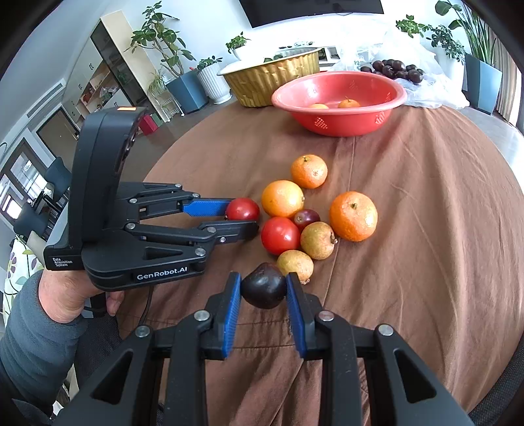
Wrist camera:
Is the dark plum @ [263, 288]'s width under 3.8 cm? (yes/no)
yes

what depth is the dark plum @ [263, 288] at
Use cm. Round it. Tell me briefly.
The camera is 11 cm from the dark plum @ [263, 288].

